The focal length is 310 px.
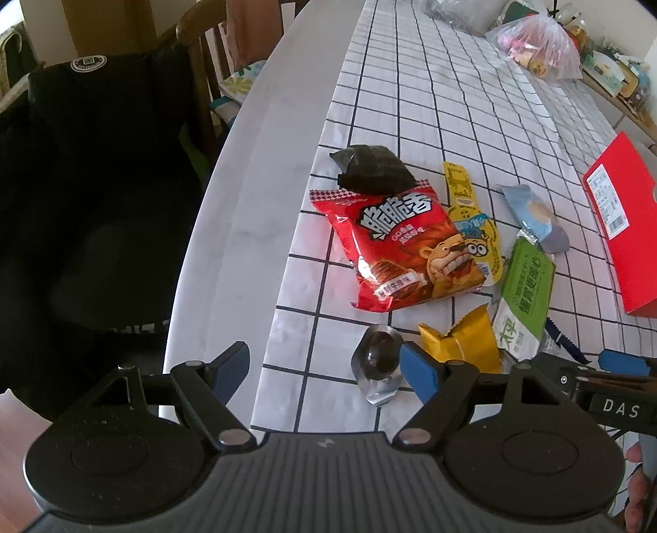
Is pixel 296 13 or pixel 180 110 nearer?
pixel 180 110

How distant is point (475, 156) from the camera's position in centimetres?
28.2

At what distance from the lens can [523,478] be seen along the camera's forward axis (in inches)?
1.58

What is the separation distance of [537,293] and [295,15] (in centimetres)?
88.4

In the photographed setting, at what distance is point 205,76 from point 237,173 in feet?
1.634

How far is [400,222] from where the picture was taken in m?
0.201

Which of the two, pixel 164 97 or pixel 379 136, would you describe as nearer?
pixel 379 136

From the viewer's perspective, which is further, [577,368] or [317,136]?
[317,136]

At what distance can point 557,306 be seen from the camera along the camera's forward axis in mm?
217

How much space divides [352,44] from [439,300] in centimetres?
40.2

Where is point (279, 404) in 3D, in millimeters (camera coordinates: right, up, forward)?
(-28, -78, 169)

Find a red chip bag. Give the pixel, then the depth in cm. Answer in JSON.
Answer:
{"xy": [405, 246], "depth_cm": 18.9}

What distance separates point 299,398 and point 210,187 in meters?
0.174

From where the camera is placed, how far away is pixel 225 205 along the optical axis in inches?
8.88

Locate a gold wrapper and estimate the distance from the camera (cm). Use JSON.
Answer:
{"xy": [462, 342], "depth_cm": 17.3}

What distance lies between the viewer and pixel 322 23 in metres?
0.412

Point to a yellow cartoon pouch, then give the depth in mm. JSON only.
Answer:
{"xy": [472, 224], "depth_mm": 228}

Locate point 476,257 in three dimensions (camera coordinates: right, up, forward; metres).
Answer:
(0.115, 0.012, 0.215)

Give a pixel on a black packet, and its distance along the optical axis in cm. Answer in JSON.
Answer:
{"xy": [372, 170], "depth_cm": 19.9}

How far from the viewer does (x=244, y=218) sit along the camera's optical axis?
222 millimetres

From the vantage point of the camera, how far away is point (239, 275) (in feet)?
0.665

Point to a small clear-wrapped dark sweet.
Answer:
(378, 361)
